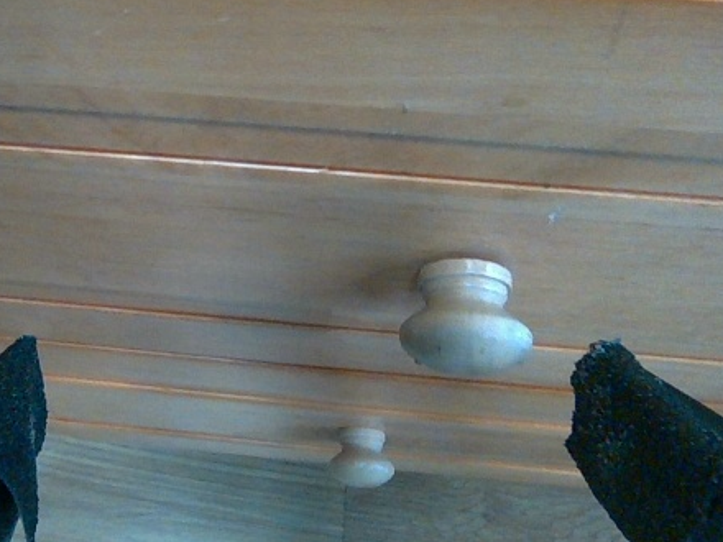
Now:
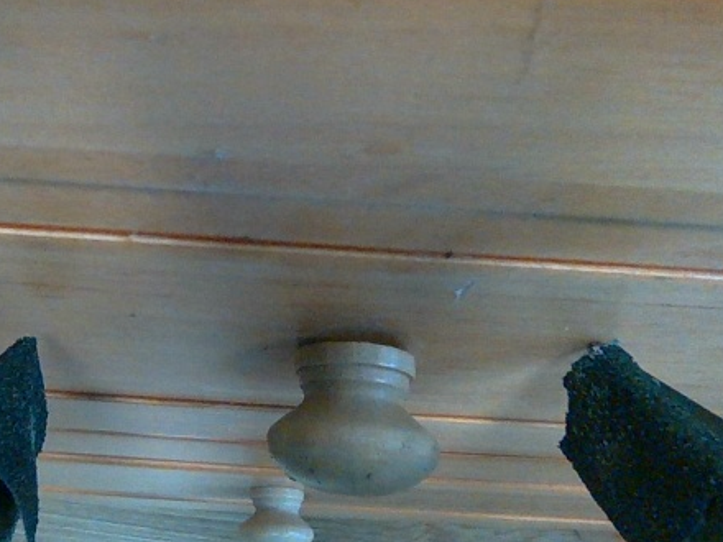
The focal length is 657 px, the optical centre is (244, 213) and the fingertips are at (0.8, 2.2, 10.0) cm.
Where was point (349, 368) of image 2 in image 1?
[464, 277]
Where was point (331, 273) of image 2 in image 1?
[458, 199]
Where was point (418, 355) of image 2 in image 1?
[514, 274]
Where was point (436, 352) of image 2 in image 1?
[527, 273]
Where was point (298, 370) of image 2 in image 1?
[421, 284]
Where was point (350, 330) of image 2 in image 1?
[465, 250]
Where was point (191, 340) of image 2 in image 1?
[337, 261]
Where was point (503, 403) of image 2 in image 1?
[576, 328]
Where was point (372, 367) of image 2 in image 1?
[481, 277]
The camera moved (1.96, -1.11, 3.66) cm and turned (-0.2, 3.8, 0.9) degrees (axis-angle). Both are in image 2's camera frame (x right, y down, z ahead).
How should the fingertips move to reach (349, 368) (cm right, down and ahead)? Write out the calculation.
Match in image 1: (464, 277)
Lens distortion: small
Without the rotation = (464, 277) rotated by (0.2, -3.8, -0.9) degrees = (417, 270)
Parallax in y = 270 − 368 = -98 px
Pixels from centre = 270 − 213 = 57 px
Depth = (focal length × move down − pixels from centre × move ahead) ÷ parallax = (657 × (-1.11) − 57 × 3.66) ÷ (-98) = (-729.27 − 208.62) ÷ (-98) = -937.89 ÷ (-98) = 9.6 cm
Right of the camera = (x − centre x) × depth ÷ focal length = (349 − 244) × 9.6 ÷ 657 = 1.5 cm
Down from the camera = (y − centre y) × depth ÷ focal length = (368 − 213) × 9.6 ÷ 657 = 2.3 cm
Offset = (right, down, depth) − fingertips = (1.5, 2.3, 9.6) − (0.8, 2.2, 10.0) = (0.7, 0.1, -0.4) cm
Between the fingers? yes
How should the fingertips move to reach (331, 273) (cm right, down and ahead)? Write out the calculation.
Match in image 1: (458, 199)
Lens distortion: small
Without the rotation = (458, 199) rotated by (0.2, -3.8, -0.9) degrees = (411, 194)
Parallax in x = 411 − 331 = 80 px
Pixels from centre = 411 − 244 = 167 px
Depth = (focal length × move right − pixels from centre × move ahead) ÷ parallax = (657 × 1.96 − 167 × 3.66) ÷ 80 = (1287.72 − 611.22) ÷ 80 = 676.5 ÷ 80 = 8.5 cm
Right of the camera = (x − centre x) × depth ÷ focal length = (331 − 244) × 8.5 ÷ 657 = 1.1 cm
Down from the camera = (y − centre y) × depth ÷ focal length = (273 − 213) × 8.5 ÷ 657 = 0.8 cm
Offset = (right, down, depth) − fingertips = (1.1, 0.8, 8.5) − (0.8, 2.2, 10.0) = (0.3, -1.4, -1.5) cm
Between the fingers? no
